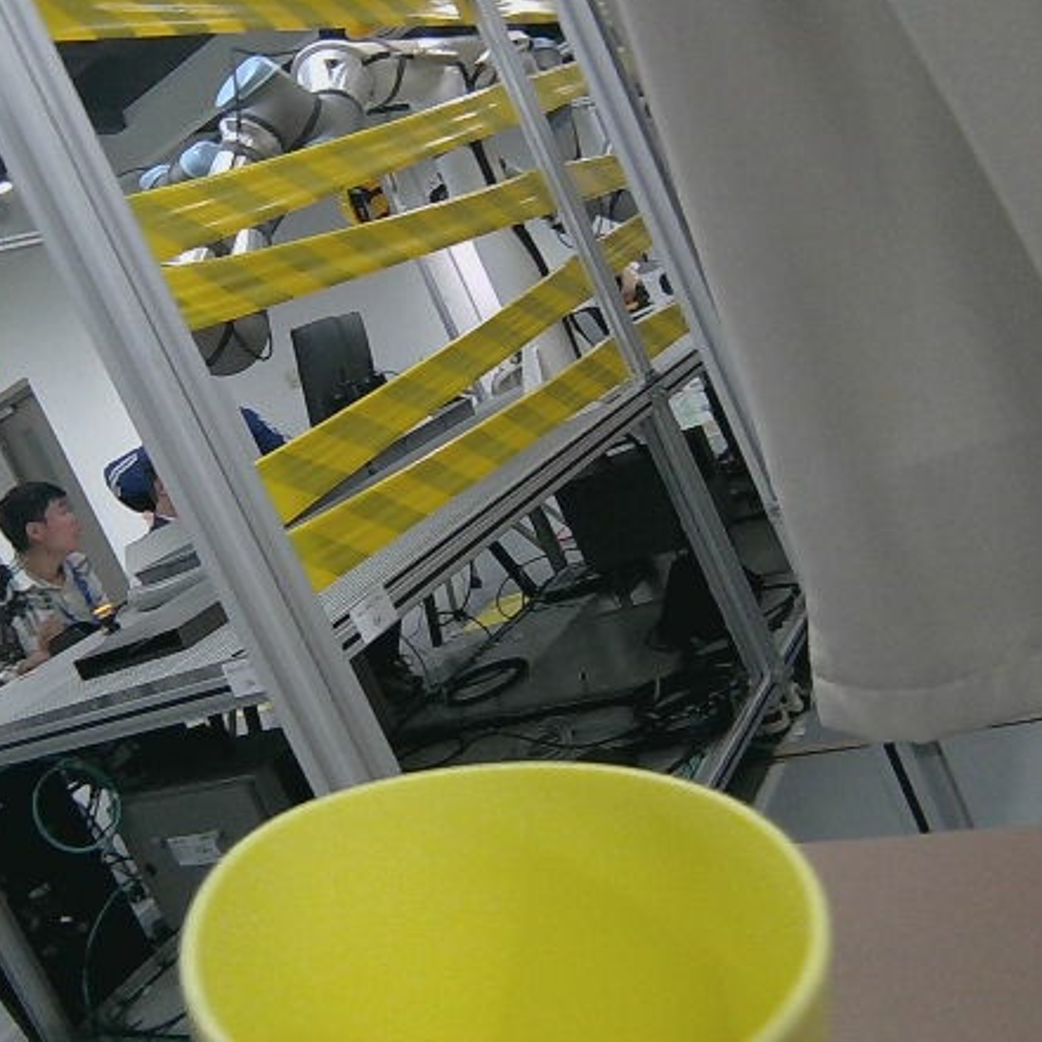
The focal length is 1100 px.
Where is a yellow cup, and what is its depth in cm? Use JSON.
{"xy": [549, 901], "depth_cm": 16.6}
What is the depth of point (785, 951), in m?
0.131
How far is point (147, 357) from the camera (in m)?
0.492
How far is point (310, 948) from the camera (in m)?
0.147
